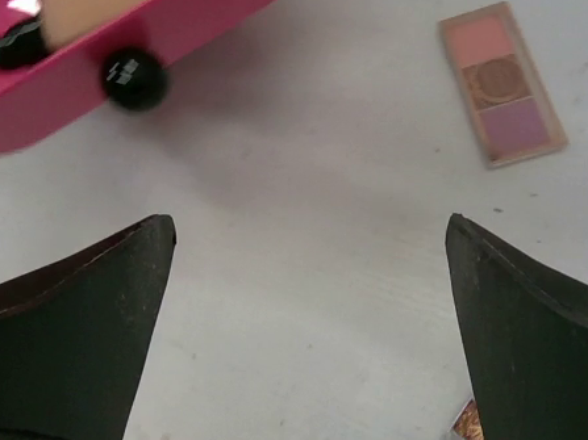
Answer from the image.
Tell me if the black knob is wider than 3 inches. No
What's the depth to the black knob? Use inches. 8.6 inches
